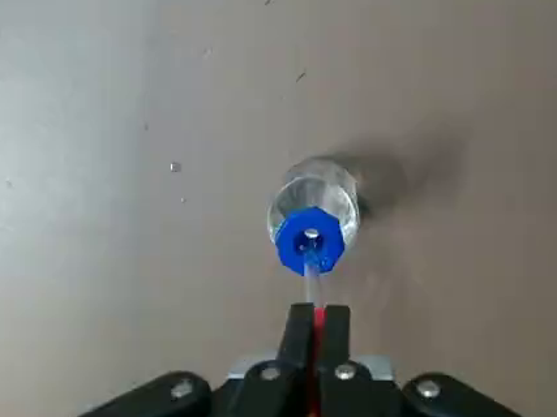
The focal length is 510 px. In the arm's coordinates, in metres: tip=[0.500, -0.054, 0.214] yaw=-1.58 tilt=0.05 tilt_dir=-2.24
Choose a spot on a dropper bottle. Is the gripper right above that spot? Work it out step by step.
Dropper bottle: at (312, 210)
Going straight down, the gripper lands at: (326, 229)
Offset right in the picture: about -0.007 m
Offset up in the picture: about 0.009 m
Picture right, in the arm's axes = (cos(yaw), sin(yaw)) = (cos(-1.58), sin(-1.58)) = (-0.009, -1.000)
Picture up, in the arm's axes = (-sin(yaw), cos(yaw)) = (1.000, -0.009)
Move = offset right * picture right + offset up * picture up = -0.007 * (-0.009, -1.000) + 0.009 * (1.000, -0.009) = (0.009, 0.007) m
Goal = tip + move = (0.500, -0.054) + (0.009, 0.007) = (0.509, -0.047) m
Length of the move = sqrt(0.009^2 + 0.007^2) = 0.011 m
Lined up (within 0.02 m)? 0.011 < 0.02, so yes
